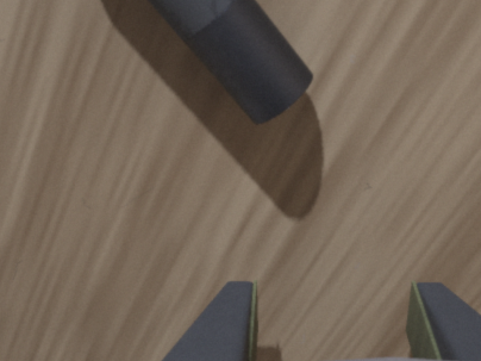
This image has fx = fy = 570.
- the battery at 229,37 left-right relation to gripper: Left.
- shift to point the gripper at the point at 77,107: 5cm to the left; 4cm up.
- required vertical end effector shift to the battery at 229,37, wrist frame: 6cm up.
